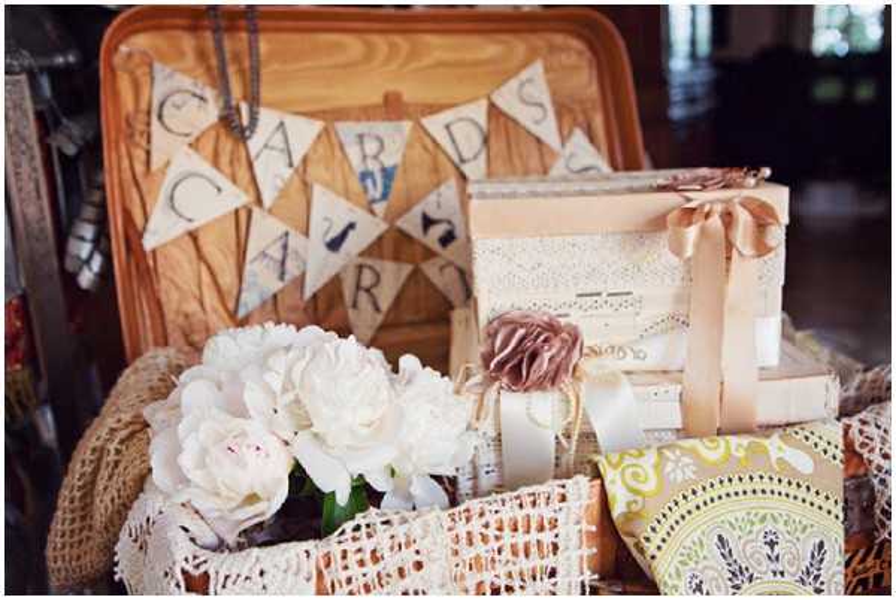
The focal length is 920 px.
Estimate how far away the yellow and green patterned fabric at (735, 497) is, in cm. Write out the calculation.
Endpoints: (607, 506), (843, 506)
Actual span ≈ 19.7 cm
Span in pixels = 843 − 607 = 236 px
Distance = focal length × actual span ÷ span in pixels = 920 × 19.7 ÷ 236 = 76.8 cm
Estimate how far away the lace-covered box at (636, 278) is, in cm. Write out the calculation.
Endpoints: (473, 270), (784, 270)
Actual span ≈ 29.0 cm
Span in pixels = 784 − 473 = 311 px
Distance = focal length × actual span ÷ span in pixels = 920 × 29.0 ÷ 311 = 85.8 cm
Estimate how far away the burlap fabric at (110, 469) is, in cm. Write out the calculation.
Endpoints: (156, 349), (60, 592)
Actual span ≈ 25.4 cm
Span in pixels = √((156 − 60)² + (592 − 349)²) = 261 px
Distance = focal length × actual span ÷ span in pixels = 920 × 25.4 ÷ 261 = 89.5 cm
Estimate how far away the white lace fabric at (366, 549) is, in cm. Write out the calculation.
Endpoints: (120, 534), (596, 534)
Actual span ≈ 36.7 cm
Span in pixels = 596 − 120 = 476 px
Distance = focal length × actual span ÷ span in pixels = 920 × 36.7 ÷ 476 = 70.9 cm
